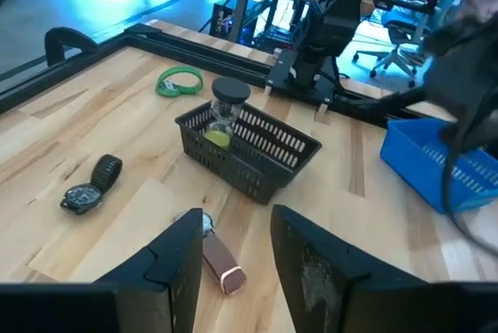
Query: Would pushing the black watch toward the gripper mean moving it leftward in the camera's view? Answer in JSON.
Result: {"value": "no"}
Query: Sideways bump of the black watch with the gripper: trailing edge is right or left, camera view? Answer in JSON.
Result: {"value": "right"}
